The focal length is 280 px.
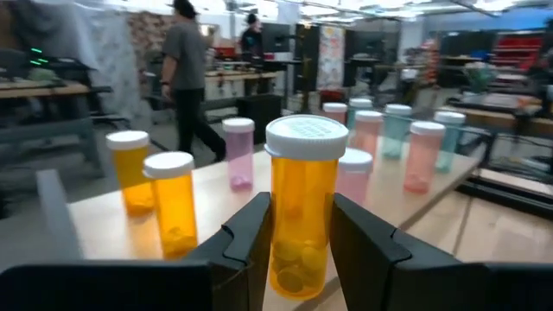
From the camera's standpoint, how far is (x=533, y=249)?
400 mm

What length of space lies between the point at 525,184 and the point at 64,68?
3015 mm

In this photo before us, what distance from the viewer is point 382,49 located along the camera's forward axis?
5.182 metres

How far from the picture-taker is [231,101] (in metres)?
3.492

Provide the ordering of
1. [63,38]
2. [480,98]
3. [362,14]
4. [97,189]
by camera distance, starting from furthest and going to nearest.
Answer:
[362,14], [63,38], [97,189], [480,98]

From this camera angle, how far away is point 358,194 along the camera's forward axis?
16.4cm

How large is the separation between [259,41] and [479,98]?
291.9 cm

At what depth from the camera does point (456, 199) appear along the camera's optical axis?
0.536m

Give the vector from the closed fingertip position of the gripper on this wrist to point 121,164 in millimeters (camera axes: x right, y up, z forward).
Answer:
(-121, 14, 87)

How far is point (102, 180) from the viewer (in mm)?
2452

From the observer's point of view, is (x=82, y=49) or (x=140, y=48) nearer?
(x=82, y=49)

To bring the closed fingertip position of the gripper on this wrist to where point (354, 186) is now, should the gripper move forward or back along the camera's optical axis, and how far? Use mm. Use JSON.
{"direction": "forward", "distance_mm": 49}

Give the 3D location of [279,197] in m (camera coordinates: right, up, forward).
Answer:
(0.000, -0.013, 0.092)

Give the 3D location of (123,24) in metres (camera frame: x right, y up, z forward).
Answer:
(-2.162, 1.855, 3.862)

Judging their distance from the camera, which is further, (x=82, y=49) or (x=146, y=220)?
(x=82, y=49)

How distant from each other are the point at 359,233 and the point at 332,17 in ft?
18.861

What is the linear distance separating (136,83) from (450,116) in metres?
4.561

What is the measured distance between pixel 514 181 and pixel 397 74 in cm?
515.7

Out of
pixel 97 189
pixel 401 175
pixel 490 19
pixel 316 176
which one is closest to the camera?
pixel 316 176

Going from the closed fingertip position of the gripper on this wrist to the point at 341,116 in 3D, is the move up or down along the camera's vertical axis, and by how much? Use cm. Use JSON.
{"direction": "up", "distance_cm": 6.5}

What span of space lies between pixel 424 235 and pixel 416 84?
209.97 inches

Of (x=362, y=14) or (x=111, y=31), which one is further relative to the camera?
(x=362, y=14)

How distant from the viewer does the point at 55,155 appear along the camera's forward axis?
2371 millimetres

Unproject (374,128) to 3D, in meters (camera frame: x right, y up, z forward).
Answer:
(0.095, 0.029, 0.277)

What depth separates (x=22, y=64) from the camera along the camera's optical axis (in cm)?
221.1

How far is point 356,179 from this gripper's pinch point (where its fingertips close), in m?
0.058

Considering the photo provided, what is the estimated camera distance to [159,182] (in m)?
0.151
